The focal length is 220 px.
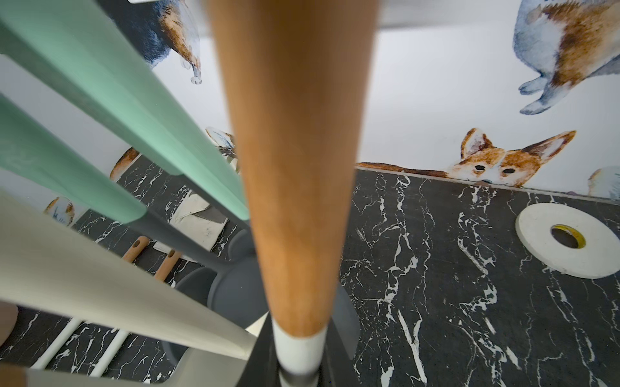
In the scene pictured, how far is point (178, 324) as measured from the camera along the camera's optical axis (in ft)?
0.32

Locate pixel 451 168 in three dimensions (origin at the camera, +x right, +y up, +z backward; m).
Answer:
(0.318, 0.054, -0.457)

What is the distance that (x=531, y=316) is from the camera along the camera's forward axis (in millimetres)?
300

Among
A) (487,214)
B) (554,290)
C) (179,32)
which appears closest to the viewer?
(554,290)

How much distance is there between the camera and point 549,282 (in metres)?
0.32

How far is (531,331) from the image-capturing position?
0.29 metres

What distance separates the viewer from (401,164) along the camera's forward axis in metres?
0.48

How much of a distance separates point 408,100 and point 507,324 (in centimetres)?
34.9

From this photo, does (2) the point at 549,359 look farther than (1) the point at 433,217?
No

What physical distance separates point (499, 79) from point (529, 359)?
1.184 feet

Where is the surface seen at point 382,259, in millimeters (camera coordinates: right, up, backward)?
(141, -102, -373)

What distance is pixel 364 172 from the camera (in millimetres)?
492

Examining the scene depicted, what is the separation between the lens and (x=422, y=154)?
17.87 inches

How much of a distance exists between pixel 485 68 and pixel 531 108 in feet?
0.34

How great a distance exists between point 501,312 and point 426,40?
38.2cm

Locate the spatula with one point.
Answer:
[295, 168]

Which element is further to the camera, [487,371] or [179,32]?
[179,32]

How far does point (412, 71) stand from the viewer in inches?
13.82
